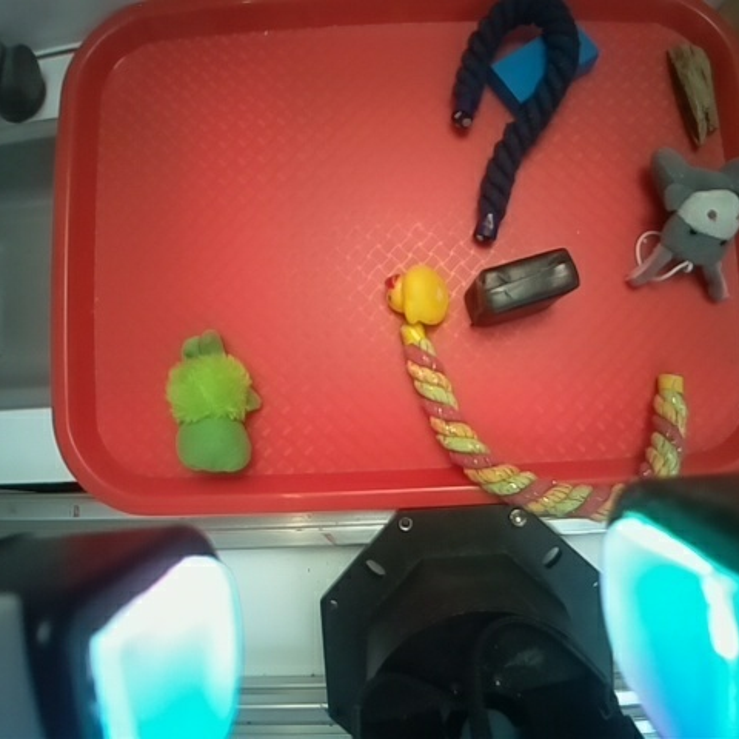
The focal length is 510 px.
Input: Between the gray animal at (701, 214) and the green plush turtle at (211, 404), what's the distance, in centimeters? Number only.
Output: 27.2
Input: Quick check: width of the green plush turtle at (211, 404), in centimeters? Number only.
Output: 4.5
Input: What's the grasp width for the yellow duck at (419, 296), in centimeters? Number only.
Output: 3.4
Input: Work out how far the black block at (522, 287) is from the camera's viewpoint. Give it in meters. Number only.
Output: 0.256
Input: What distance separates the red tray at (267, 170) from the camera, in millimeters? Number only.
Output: 294
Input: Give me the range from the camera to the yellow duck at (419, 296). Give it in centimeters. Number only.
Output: 27.5
